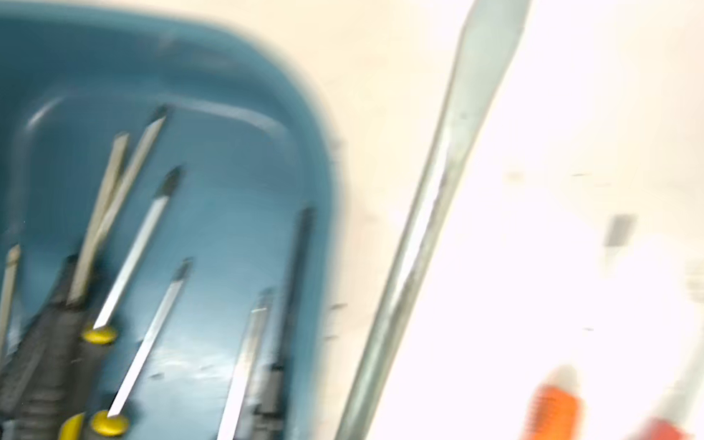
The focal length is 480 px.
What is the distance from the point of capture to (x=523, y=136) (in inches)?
8.88

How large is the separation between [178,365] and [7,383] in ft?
0.24

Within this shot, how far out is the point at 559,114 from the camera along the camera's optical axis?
0.23 meters

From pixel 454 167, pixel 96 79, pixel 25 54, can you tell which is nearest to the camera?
pixel 454 167

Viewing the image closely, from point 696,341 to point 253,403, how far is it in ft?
0.61

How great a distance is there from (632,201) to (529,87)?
0.06 m

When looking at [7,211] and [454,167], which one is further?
[7,211]

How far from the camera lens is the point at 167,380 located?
0.22 meters

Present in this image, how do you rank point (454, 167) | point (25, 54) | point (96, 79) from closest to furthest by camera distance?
point (454, 167) → point (25, 54) → point (96, 79)

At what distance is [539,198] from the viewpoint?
222 millimetres

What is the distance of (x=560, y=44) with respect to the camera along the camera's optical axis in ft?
0.75

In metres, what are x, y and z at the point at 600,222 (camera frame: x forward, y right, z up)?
(0.217, 0.106, -0.001)

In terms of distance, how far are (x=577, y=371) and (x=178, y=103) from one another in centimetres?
20.5

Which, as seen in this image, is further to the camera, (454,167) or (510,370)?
(510,370)

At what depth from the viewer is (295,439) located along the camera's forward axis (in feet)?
0.51

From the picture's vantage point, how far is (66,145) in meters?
0.21

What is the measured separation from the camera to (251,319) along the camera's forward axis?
0.712 ft

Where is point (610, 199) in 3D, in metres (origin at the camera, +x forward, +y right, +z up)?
(0.218, 0.110, 0.008)

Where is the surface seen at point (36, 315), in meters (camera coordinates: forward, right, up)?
(0.208, -0.145, -0.041)

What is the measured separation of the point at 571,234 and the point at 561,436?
0.254 feet

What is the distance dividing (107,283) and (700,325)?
255mm

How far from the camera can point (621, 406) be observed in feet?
0.68
